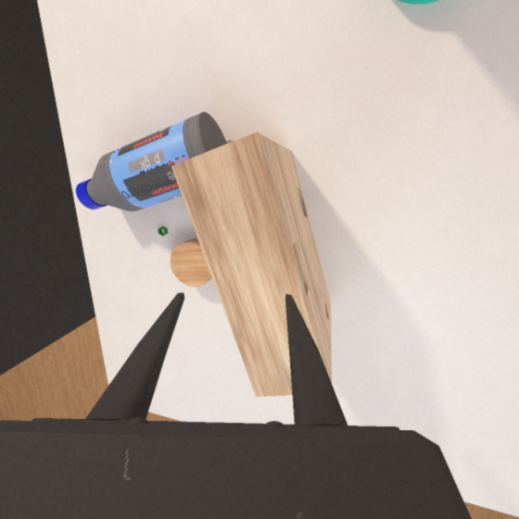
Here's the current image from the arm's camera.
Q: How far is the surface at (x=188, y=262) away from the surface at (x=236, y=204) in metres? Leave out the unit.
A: 0.16
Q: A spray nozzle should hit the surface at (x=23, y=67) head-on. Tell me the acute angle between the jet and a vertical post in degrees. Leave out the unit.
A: 90
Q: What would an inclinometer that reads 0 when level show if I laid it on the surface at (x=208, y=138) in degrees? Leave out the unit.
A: 90
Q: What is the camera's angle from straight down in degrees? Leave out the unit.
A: 23
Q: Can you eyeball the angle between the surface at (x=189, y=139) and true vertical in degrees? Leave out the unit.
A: 75
